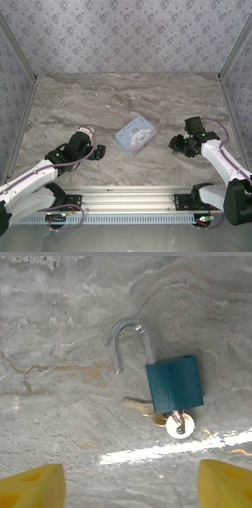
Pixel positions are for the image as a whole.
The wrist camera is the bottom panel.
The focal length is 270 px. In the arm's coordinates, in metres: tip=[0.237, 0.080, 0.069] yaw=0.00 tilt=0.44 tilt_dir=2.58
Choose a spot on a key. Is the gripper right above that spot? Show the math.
Key: at (181, 424)
Spot straight below the gripper: (169, 417)
Error right in the picture ~ 0.006 m
Error up in the picture ~ -0.003 m
Picture right, in the arm's axes = (cos(yaw), sin(yaw)) = (cos(0.00), sin(0.00)) = (1.000, 0.000)
Picture up, in the arm's axes = (-sin(yaw), cos(yaw)) = (0.000, 1.000)
Move = error right * picture right + error up * picture up = 0.006 * (1.000, 0.000) + (-0.003) * (0.000, 1.000) = (0.006, -0.003) m
New position = tip + move = (0.237, 0.080) + (0.006, -0.003) = (0.243, 0.077) m
Length of the move = sqrt(0.006**2 + (-0.003)**2) = 0.007 m
Lined up (within 0.02 m)? 0.007 < 0.02, so yes
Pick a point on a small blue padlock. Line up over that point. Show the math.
Small blue padlock: at (175, 385)
Spot straight below the gripper: (169, 417)
Error right in the picture ~ 0.004 m
Error up in the picture ~ 0.020 m
Picture right, in the arm's axes = (cos(yaw), sin(yaw)) = (cos(0.00), sin(0.00)) = (1.000, 0.000)
Picture up, in the arm's axes = (-sin(yaw), cos(yaw)) = (0.000, 1.000)
Move = error right * picture right + error up * picture up = 0.004 * (1.000, 0.000) + 0.020 * (0.000, 1.000) = (0.004, 0.020) m
New position = tip + move = (0.237, 0.080) + (0.004, 0.020) = (0.241, 0.100) m
Length of the move = sqrt(0.004**2 + 0.020**2) = 0.02040 m
Lined up before the move (within 0.02 m)? 0.02040 >= 0.02, so no
